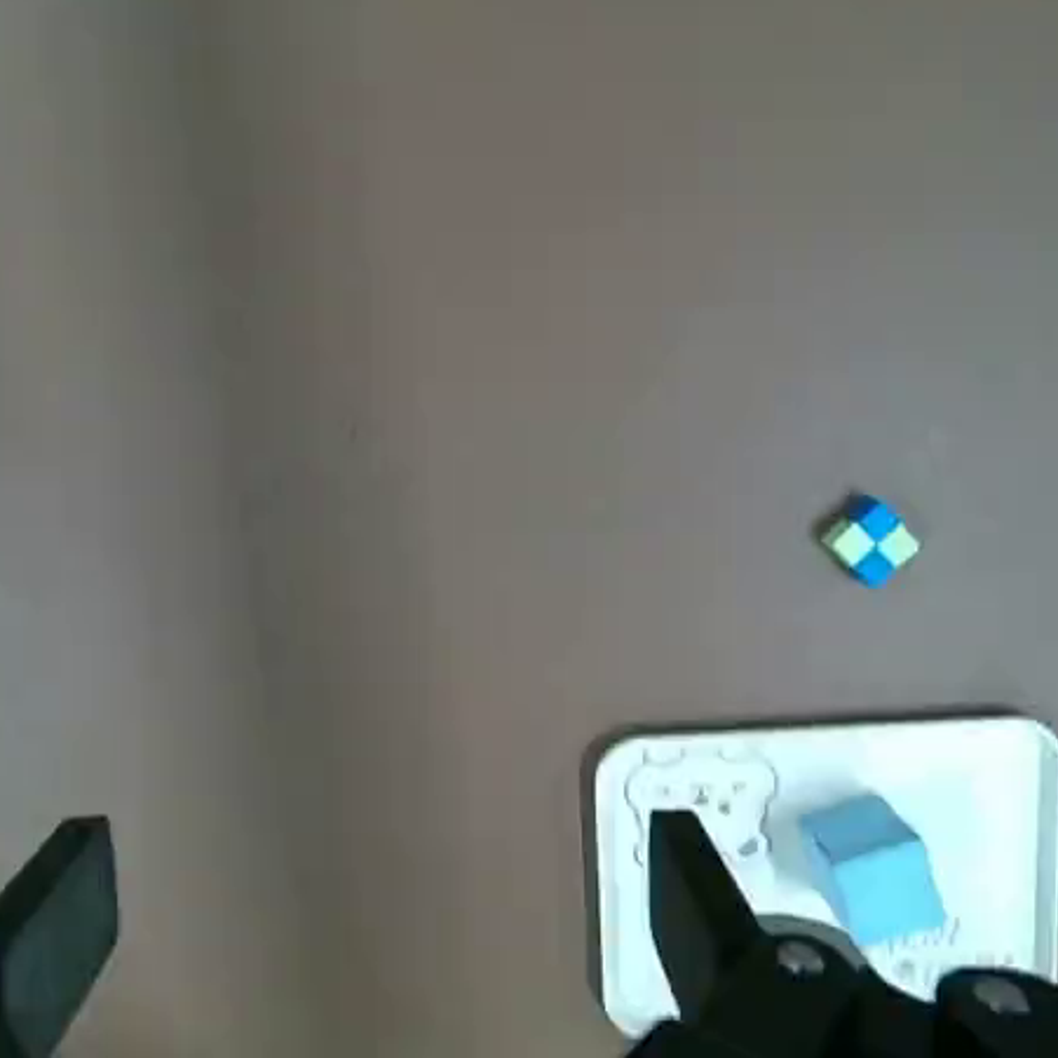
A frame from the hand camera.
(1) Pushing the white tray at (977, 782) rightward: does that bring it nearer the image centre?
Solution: no
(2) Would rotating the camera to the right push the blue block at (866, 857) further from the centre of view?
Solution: no
